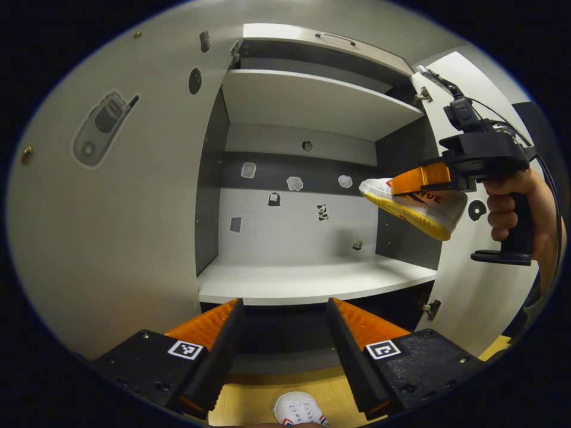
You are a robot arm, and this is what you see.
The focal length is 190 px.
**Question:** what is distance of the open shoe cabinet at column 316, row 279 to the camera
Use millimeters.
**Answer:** 326 mm

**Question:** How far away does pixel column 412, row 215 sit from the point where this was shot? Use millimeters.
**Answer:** 218 mm

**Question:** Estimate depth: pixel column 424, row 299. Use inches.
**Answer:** 11.7 in

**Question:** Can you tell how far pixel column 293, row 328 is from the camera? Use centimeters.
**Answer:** 39.3 cm

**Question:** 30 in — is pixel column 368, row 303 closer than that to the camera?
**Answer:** yes

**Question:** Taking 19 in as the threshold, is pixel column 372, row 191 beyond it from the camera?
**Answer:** no

